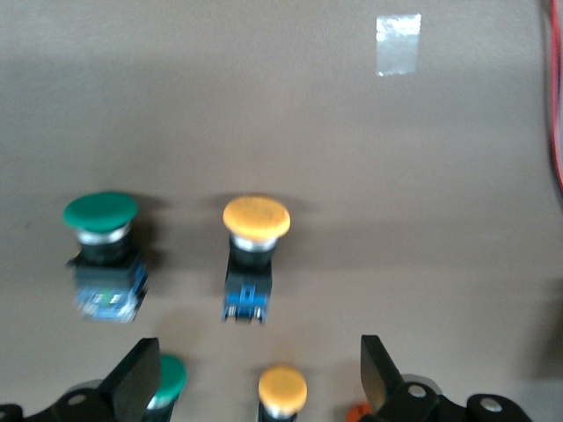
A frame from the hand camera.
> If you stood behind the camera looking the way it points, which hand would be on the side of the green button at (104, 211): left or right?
left
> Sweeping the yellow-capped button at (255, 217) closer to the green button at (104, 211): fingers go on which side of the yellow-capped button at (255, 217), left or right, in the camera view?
right
